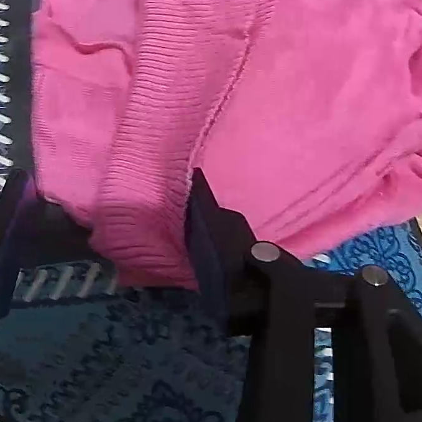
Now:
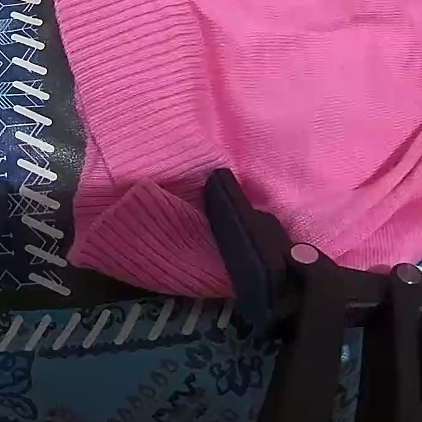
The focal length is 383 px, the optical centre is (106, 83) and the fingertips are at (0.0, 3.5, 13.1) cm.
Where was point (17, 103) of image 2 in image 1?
out of view
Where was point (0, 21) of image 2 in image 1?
out of view
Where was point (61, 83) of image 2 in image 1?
[19, 90]
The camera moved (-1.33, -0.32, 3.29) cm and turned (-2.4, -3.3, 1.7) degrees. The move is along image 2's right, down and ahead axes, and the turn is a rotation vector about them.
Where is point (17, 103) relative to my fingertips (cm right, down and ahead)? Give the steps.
Same point in image 1: out of view, so can't triangulate
Depth by eye ≈ 13.7 cm
Right of the camera = (x − centre x) × depth ÷ focal length = (17 − 106) × 13.7 ÷ 383 = -3.2 cm
Down from the camera = (y − centre y) × depth ÷ focal length = (103 − 83) × 13.7 ÷ 383 = 0.7 cm
Offset = (right, down, depth) − fingertips = (-3.2, 0.7, 13.7) − (0.0, 3.5, 13.1) = (-3.2, -2.8, 0.6) cm
Between the fingers? no
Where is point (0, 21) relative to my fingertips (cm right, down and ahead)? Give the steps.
Same point in image 1: out of view, so can't triangulate
Depth by eye ≈ 15.0 cm
Right of the camera ≈ -4.3 cm
Down from the camera ≈ -2.5 cm
Offset = (right, down, depth) − fingertips = (-4.3, -2.5, 15.0) − (0.0, 3.5, 13.1) = (-4.3, -6.0, 1.9) cm
Between the fingers? no
